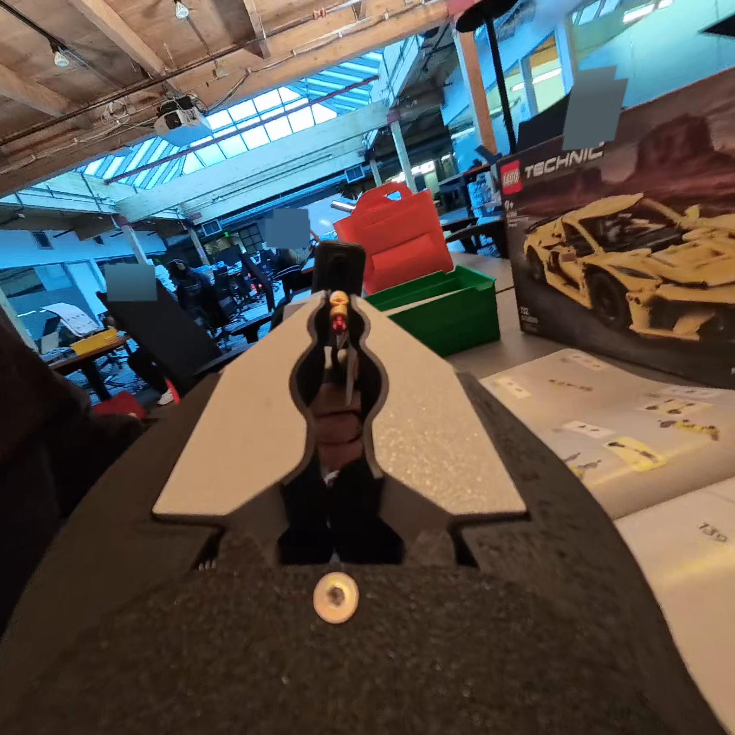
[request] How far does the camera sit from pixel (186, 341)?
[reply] About 1.309 m
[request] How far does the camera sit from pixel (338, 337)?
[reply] About 0.210 m
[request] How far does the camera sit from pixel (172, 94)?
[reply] About 4.055 m
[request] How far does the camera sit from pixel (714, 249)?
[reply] About 0.324 m
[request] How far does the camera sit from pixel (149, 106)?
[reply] About 4.057 m
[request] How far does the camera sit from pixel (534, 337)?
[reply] About 0.590 m
